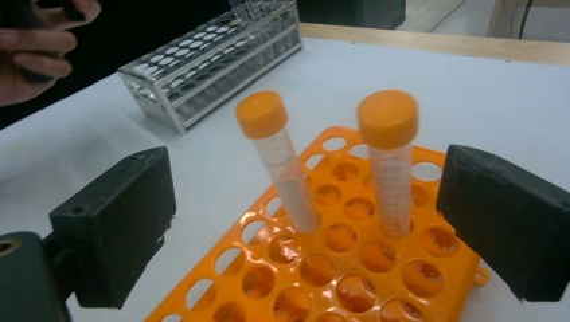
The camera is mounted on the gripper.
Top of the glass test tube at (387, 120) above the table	13.1cm
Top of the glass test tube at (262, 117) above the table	13.0cm
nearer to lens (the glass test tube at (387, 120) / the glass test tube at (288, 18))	the glass test tube at (387, 120)
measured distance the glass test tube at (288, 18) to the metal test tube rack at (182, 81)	18.8cm
